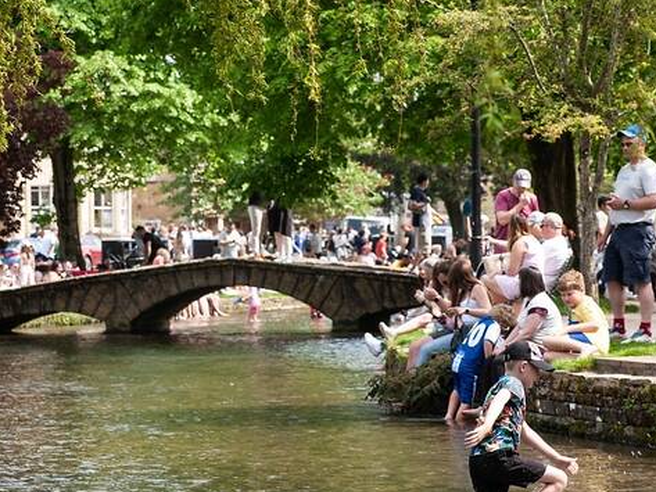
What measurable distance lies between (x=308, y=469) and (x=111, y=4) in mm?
27599

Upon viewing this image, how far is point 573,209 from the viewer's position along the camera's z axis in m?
36.1

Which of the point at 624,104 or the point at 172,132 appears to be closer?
the point at 624,104

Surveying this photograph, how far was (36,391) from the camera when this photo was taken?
2660 centimetres

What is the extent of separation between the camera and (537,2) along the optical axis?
24.6 metres

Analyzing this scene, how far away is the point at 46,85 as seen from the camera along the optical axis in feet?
163

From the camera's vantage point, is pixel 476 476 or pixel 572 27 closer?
pixel 476 476

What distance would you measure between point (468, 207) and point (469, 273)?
1038 inches

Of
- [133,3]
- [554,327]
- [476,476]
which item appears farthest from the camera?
[133,3]

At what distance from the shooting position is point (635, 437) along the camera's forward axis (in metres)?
17.4

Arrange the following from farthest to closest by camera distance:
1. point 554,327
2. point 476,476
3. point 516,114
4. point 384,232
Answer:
1. point 384,232
2. point 516,114
3. point 554,327
4. point 476,476

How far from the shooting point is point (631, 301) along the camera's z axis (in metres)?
34.4

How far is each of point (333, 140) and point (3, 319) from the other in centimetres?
1054

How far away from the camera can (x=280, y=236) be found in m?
46.4

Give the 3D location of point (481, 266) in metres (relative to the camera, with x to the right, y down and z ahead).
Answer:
(1.88, 0.25, 24.70)

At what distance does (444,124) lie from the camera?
96.5 ft

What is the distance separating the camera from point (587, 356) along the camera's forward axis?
18.6 meters

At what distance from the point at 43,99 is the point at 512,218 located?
29.0m

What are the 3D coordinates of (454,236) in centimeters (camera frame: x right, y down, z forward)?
(485, -37, 7772)

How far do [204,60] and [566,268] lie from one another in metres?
15.9

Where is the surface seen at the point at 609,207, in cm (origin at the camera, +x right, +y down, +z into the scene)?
(277, -38, 1994)

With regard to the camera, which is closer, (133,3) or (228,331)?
(133,3)

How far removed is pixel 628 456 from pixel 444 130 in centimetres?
1452
